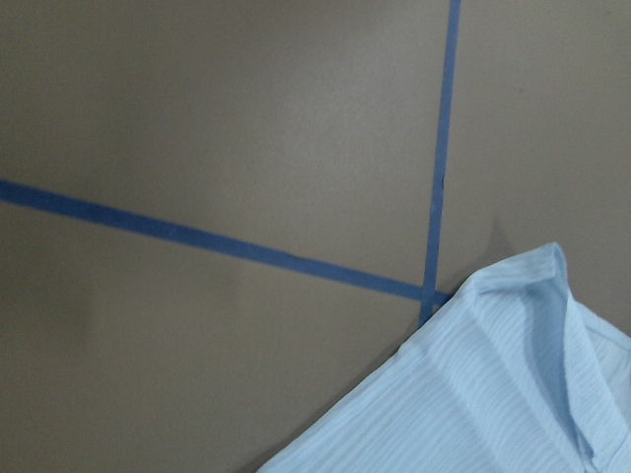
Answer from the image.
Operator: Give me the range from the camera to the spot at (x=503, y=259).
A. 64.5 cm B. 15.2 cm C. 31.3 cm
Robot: C. 31.3 cm
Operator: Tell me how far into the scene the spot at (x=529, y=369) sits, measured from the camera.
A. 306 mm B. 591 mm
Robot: A. 306 mm
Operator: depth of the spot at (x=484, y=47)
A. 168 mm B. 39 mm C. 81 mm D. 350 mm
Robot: D. 350 mm
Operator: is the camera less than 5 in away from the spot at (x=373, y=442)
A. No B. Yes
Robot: A. No
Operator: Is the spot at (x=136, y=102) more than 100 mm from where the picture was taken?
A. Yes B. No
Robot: A. Yes
